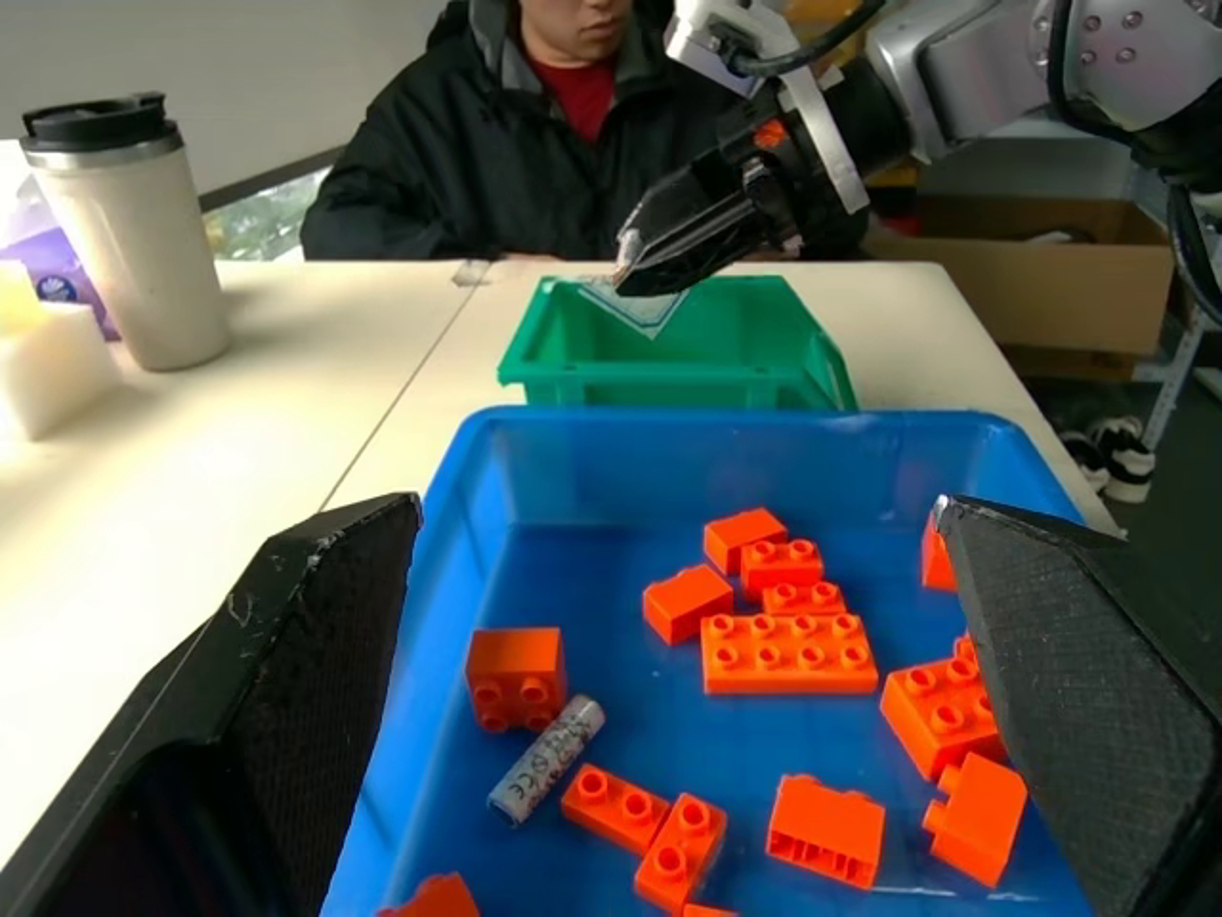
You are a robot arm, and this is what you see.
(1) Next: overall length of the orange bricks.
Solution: 5.8 centimetres.
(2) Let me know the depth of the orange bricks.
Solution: 26.9 centimetres.
